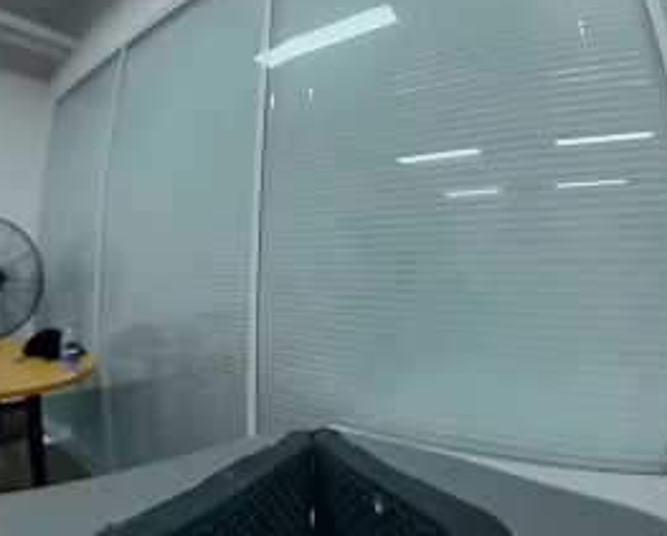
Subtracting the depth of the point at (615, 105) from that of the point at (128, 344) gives 88 cm.
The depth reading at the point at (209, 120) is 130 cm.
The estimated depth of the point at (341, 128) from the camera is 102 cm.
